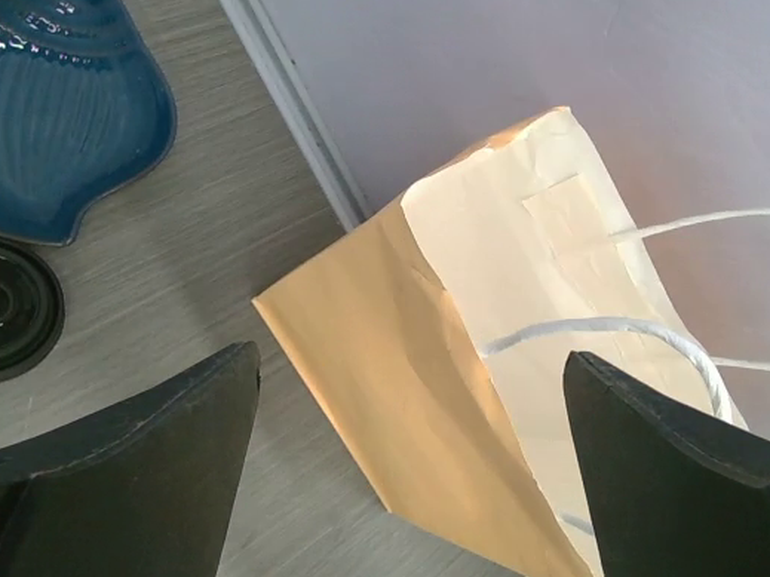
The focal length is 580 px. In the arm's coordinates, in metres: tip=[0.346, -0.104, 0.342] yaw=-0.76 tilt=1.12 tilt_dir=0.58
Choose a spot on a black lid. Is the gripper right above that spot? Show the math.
Black lid: pixel (3, 298)
Going straight down, the gripper lands at: (228, 392)
Offset right in the picture ≈ -0.142 m
Offset up in the picture ≈ 0.052 m
Picture right, in the arm's axes = (cos(yaw), sin(yaw)) = (cos(-0.76), sin(-0.76)) = (0.725, -0.689)
Picture up, in the arm's axes = (-sin(yaw), cos(yaw)) = (0.689, 0.725)
Move = offset right × picture right + offset up × picture up = -0.142 × (0.725, -0.689) + 0.052 × (0.689, 0.725) = (-0.067, 0.136) m
Goal = tip + move = (0.346, -0.104) + (-0.067, 0.136) = (0.279, 0.032) m
Distance to move = √((-0.067)² + 0.136²) = 0.152 m
Lined up (within 0.02 m)? 0.152 ≥ 0.02, so no
